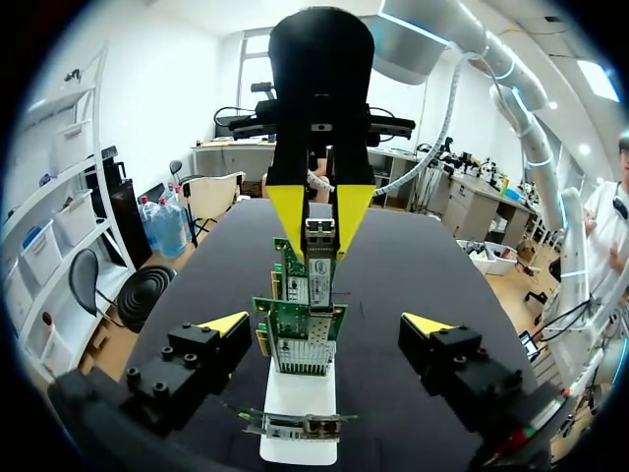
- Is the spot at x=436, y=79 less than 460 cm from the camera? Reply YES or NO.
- YES.
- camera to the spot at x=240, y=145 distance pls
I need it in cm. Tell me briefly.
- The depth of the spot at x=240, y=145 is 213 cm.
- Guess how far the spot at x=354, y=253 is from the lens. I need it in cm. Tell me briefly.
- In camera coordinates, the spot at x=354, y=253 has a depth of 45 cm.
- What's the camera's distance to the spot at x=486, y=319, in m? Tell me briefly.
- In this image, the depth of the spot at x=486, y=319 is roughly 0.29 m.
